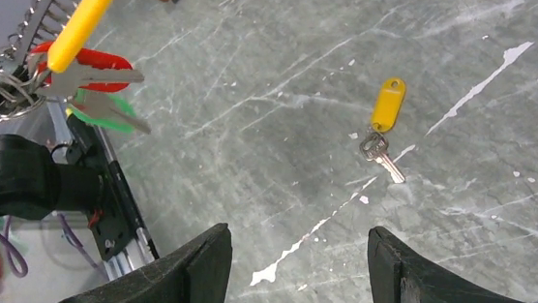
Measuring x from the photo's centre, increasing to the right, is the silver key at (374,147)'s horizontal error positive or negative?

Positive.

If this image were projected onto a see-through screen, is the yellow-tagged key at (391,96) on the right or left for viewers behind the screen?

Left.

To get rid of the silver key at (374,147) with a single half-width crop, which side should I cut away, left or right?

Right.

